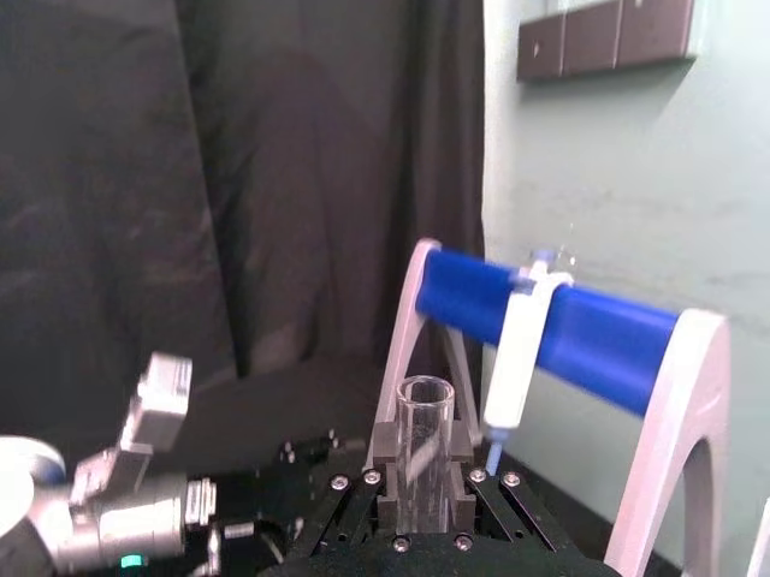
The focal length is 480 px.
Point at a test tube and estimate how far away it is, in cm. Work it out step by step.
Location: (426, 397)
Edge pixels: (397, 454), (449, 454)
Size in the image = 449 − 397 = 52 px
Physical size ≈ 1.6 cm
Depth = focal length × physical size ÷ size in the image = 480 × 1.6 ÷ 52 = 14.8 cm
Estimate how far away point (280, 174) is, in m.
0.761
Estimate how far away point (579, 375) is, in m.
0.345
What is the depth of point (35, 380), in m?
0.652
